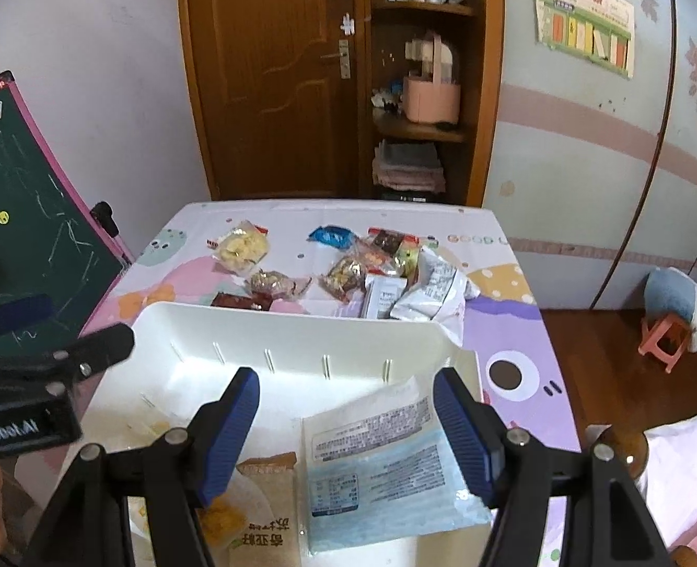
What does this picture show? It shows a gripper over a white bin of packaged goods on a table, with assorted snack packets scattered behind the bin.
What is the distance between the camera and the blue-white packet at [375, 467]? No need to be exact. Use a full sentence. Judging by eye, the blue-white packet at [375, 467] is 8 in from the camera.
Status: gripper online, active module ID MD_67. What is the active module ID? The active module ID is MD_67.
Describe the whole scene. A white bin holding a few packaged items sits on a table with a colourful cartoon cloth, and more small snack packets lie on the table behind it. Dark gripper fingers reach in from the bottom of the view. In the background there are a brown wooden door, corner shelves and a green chalkboard on the left.
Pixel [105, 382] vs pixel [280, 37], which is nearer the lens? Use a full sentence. Between pixel [105, 382] and pixel [280, 37], the one more in the foreground is pixel [105, 382].
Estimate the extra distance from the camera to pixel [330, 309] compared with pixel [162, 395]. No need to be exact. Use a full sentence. The camera's distance to pixel [330, 309] is greater than its distance to pixel [162, 395] by 4 in.
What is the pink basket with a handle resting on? A wooden corner shelf.
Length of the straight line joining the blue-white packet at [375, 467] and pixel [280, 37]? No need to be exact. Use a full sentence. The straight-line distance between the blue-white packet at [375, 467] and pixel [280, 37] is 63 in.
